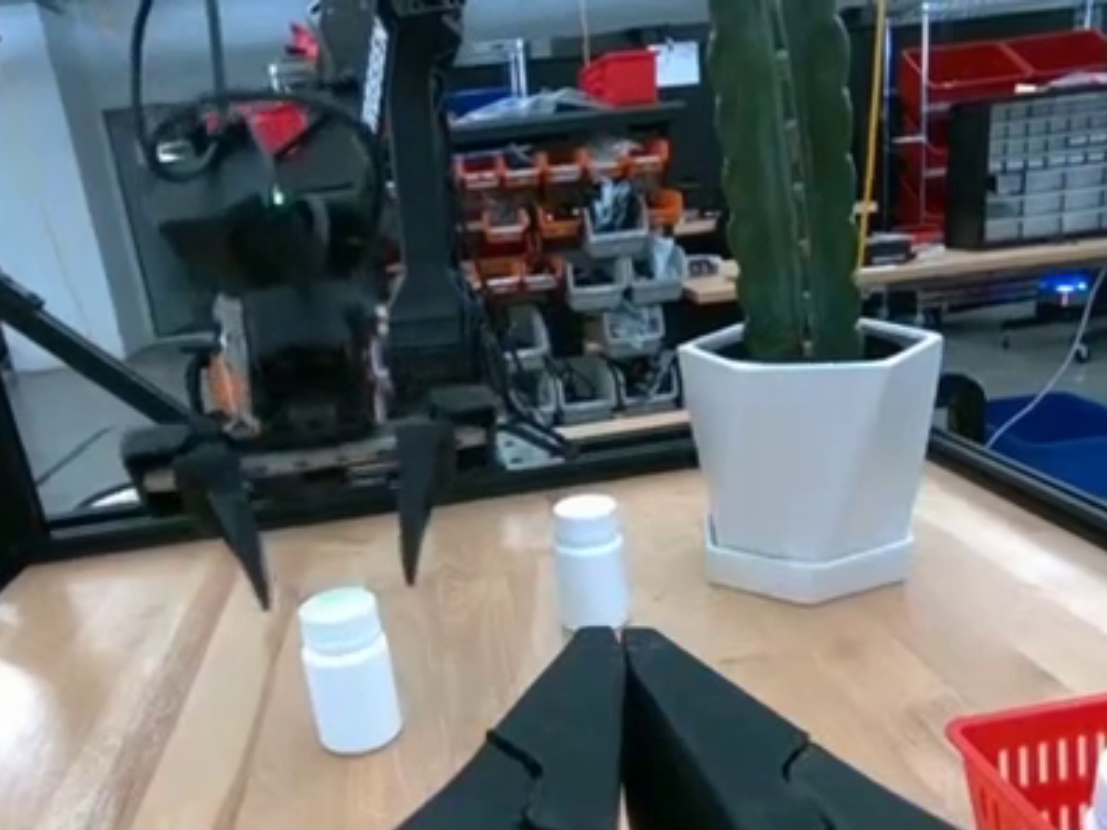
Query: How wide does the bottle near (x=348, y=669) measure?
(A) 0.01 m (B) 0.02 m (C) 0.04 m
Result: (C) 0.04 m
